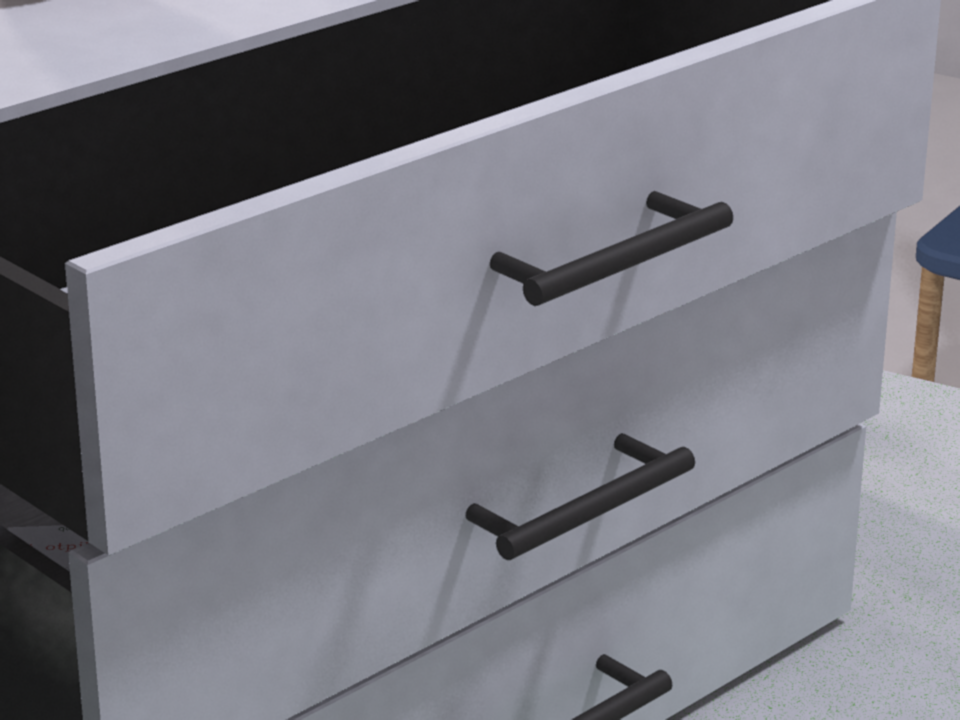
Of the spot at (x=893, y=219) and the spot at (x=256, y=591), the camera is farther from the spot at (x=893, y=219).
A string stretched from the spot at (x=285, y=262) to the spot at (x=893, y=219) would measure 39.3 centimeters.
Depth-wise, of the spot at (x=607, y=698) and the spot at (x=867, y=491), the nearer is the spot at (x=607, y=698).
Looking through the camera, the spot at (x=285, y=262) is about 85.5 centimeters away.
